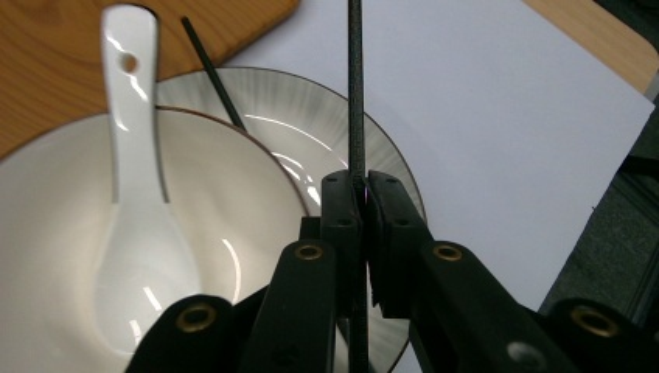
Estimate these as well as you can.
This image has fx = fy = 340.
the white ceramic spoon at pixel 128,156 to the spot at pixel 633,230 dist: 1384 millimetres.
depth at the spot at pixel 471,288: 61 millimetres.
